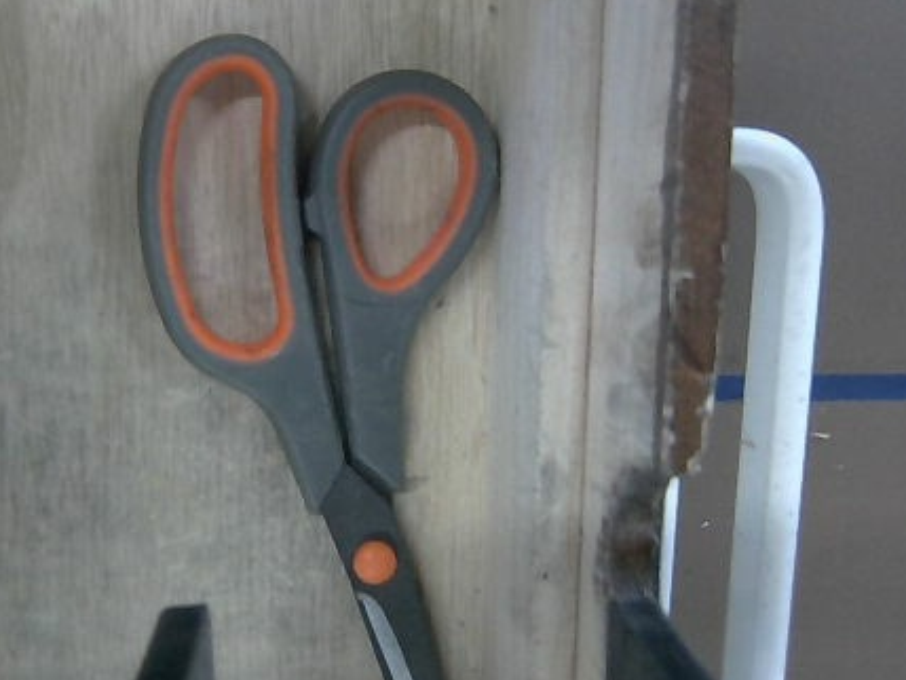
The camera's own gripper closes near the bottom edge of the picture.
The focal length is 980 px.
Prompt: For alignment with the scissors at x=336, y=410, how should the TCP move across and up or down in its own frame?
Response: left by 1.2 centimetres; up by 2.7 centimetres

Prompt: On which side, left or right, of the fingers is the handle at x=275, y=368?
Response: left

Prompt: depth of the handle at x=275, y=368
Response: 21.0 centimetres

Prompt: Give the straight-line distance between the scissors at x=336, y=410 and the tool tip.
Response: 6.5 centimetres

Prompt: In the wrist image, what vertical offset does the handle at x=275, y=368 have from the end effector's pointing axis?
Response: up by 3.7 centimetres

